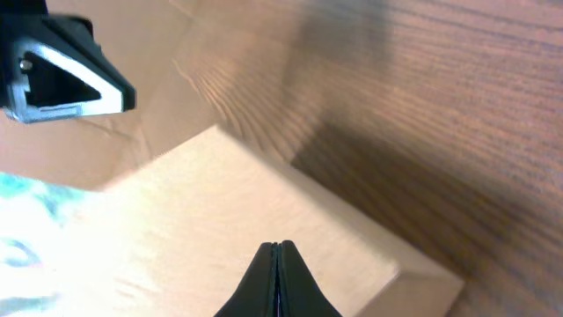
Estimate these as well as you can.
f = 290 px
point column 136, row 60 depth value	0.77 m
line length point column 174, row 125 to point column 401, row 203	0.53 m
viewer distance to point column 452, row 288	0.17 m
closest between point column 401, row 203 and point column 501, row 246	point column 501, row 246
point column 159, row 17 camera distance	0.76 m
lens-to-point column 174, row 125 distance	0.62 m
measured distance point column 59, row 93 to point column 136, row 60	0.67 m
